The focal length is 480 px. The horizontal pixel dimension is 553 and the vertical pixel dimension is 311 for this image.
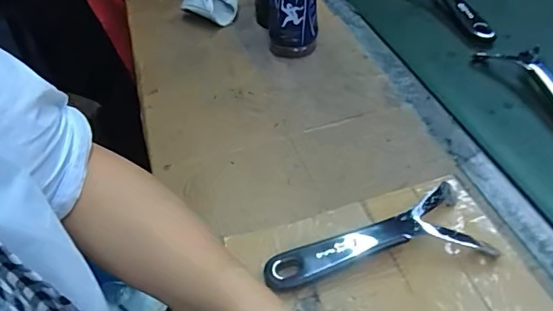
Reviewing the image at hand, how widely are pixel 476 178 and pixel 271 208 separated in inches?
8.27

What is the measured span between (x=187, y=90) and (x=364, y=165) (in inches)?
10.58

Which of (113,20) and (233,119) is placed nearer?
(233,119)

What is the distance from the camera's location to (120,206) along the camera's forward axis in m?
0.33

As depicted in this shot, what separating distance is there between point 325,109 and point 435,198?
7.57 inches

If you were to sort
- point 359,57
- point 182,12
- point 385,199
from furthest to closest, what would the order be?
point 182,12 > point 359,57 > point 385,199

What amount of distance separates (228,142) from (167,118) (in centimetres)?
10.0

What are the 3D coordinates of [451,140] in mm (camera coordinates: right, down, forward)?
(193, -17, 532)

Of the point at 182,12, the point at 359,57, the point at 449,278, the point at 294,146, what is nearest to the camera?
the point at 449,278

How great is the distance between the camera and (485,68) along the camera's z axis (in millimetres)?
620

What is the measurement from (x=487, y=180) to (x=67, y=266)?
394mm

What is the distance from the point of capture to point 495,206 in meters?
0.47

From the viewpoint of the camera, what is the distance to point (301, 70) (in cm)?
65.8

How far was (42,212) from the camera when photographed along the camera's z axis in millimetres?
290

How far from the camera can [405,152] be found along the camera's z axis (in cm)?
52.8

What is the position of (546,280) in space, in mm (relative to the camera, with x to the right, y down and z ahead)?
(228, 105, 407)

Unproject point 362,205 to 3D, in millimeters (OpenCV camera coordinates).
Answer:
(85, 49, 476)

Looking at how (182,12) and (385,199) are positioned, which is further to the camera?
(182,12)

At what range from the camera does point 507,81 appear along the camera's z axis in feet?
1.95

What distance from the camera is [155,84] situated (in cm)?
66.6

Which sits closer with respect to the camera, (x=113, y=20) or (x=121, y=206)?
(x=121, y=206)

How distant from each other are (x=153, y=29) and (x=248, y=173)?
37.1 cm

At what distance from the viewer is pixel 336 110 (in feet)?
1.93
